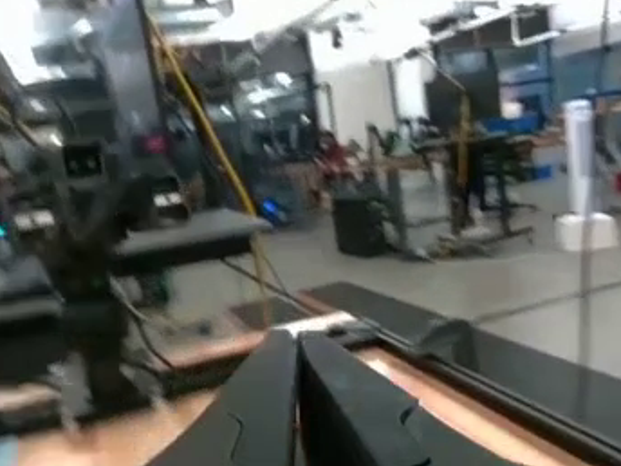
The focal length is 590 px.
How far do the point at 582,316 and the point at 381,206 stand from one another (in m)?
2.32

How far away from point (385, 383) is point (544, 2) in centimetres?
639.6

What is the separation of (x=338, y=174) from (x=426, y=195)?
88.2cm

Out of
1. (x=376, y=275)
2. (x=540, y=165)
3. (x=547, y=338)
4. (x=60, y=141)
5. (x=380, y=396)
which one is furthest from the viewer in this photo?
(x=540, y=165)

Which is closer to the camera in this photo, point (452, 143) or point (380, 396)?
point (380, 396)

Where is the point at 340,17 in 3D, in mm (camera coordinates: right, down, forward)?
(266, -2058, 5701)

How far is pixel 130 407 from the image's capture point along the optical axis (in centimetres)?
69.1

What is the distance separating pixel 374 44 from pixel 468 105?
1.40 m

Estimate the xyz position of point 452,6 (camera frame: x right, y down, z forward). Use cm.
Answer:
(130.8, -212.4, 571.4)

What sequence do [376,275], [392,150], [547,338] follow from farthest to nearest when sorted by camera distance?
[392,150] → [376,275] → [547,338]

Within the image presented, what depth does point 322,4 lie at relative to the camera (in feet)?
18.46

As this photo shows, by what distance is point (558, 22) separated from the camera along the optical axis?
5.76 meters

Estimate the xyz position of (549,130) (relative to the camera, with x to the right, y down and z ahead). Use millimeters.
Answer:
(2199, -942, 5716)

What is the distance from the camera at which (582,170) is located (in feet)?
16.10

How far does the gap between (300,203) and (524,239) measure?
2132 millimetres

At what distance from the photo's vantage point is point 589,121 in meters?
4.83

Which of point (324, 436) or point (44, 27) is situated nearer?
point (324, 436)

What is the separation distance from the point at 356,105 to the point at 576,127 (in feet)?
6.47

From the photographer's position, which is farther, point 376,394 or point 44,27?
point 44,27

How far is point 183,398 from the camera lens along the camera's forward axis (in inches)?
28.35

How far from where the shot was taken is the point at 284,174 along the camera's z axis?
595.9 centimetres

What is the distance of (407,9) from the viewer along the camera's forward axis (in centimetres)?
571.6

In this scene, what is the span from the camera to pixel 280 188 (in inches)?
235.66
